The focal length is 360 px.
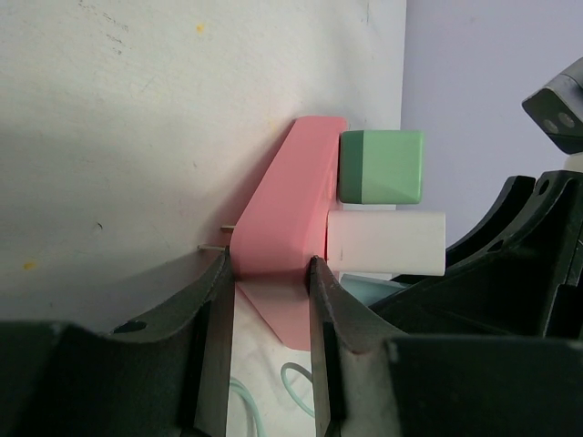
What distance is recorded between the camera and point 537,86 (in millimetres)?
565

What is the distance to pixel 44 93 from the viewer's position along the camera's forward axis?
94 mm

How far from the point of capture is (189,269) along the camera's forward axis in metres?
0.150

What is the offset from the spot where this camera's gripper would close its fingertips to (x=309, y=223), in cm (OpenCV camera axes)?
(1.4, -1.7, 0.0)

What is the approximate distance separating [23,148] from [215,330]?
0.227 feet

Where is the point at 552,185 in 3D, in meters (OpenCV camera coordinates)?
(0.114, -0.016, 0.154)

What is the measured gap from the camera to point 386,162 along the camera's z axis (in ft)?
0.648

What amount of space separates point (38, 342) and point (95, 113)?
93mm

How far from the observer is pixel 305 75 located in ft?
0.797

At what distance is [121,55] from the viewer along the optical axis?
114 millimetres

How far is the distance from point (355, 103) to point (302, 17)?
5.42 inches

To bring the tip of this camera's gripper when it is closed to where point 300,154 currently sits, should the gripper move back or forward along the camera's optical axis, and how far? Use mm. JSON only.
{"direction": "forward", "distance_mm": 38}

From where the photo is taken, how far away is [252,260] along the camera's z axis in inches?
5.70

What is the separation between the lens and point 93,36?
105mm

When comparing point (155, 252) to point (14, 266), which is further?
point (155, 252)

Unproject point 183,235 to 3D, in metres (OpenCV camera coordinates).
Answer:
(-0.044, 0.006, 0.146)

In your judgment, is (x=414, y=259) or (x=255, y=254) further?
(x=414, y=259)

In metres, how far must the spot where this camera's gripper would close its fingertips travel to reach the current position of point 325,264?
0.021

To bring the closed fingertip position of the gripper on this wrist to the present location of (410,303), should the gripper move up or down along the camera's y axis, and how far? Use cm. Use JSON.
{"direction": "down", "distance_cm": 2.7}

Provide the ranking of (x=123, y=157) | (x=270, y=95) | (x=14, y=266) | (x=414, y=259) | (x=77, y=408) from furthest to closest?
(x=270, y=95) → (x=414, y=259) → (x=123, y=157) → (x=14, y=266) → (x=77, y=408)

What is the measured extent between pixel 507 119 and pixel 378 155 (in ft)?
1.692

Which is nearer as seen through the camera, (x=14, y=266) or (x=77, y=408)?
(x=77, y=408)

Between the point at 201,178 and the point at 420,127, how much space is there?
1.930ft

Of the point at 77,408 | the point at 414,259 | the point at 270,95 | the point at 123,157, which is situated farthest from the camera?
the point at 270,95

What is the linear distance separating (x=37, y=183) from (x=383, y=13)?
0.461 metres

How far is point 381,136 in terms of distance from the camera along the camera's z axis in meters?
0.198

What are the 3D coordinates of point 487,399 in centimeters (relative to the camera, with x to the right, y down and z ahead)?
(1.7, 1.6, 3.1)
